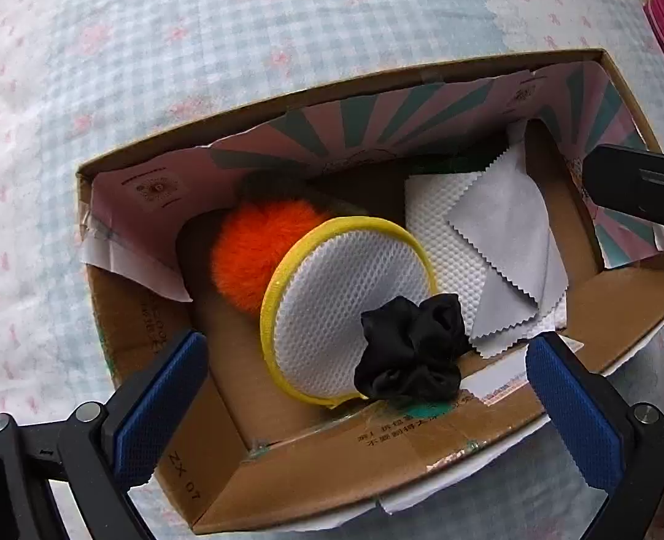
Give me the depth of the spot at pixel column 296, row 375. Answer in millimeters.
187 mm
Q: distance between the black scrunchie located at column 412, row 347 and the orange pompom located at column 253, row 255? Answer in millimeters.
89 mm
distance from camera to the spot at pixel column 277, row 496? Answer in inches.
5.9 in
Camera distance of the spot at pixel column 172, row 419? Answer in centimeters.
9.4 cm
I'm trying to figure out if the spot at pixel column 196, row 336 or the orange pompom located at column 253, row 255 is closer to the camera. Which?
The spot at pixel column 196, row 336
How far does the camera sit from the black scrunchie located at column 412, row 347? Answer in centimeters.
17.7 cm
